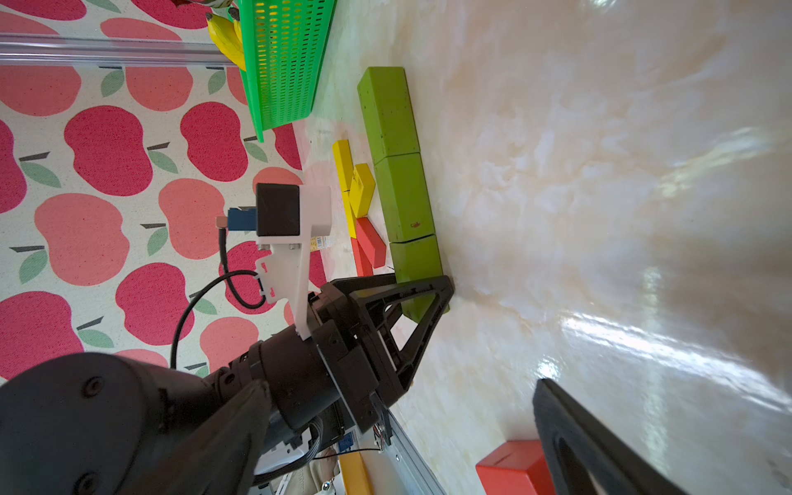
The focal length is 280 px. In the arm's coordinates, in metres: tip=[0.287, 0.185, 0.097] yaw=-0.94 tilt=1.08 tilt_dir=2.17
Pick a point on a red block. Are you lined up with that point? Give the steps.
Red block: pixel (370, 241)
Going straight down, the gripper lands at: (566, 312)
Gap right in the image ≈ -0.215 m
Gap up in the image ≈ -0.051 m, after correcting for the viewing angle (in raw pixels, the point is above the landing spot)
Image right, in the arm's axes = (cos(yaw), sin(yaw)) = (cos(-0.94), sin(-0.94)) = (0.590, -0.808)
Image up, in the arm's axes = (-sin(yaw), cos(yaw)) = (0.808, 0.590)
Move = gap right × image right + gap up × image up = -0.215 × (0.590, -0.808) + (-0.051) × (0.808, 0.590) = (-0.168, 0.144) m
Target = tip + move = (0.287, 0.185) + (-0.168, 0.144) = (0.119, 0.329) m
Length of the move = √((-0.168)² + 0.144²) = 0.221 m
Lined up (within 0.02 m)? 0.221 ≥ 0.02, so no
